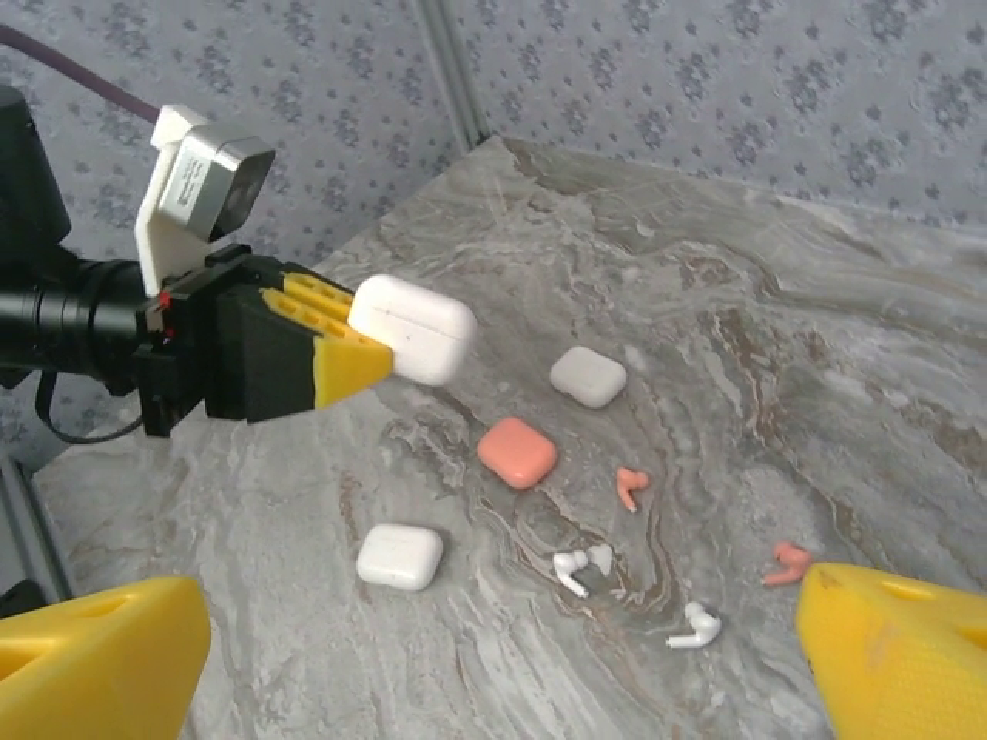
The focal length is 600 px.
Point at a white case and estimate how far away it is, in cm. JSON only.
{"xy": [426, 327], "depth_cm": 28.2}
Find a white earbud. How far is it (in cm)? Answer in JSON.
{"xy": [707, 625], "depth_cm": 34.0}
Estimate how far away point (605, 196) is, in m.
0.683
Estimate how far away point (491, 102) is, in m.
0.863
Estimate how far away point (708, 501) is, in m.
0.402
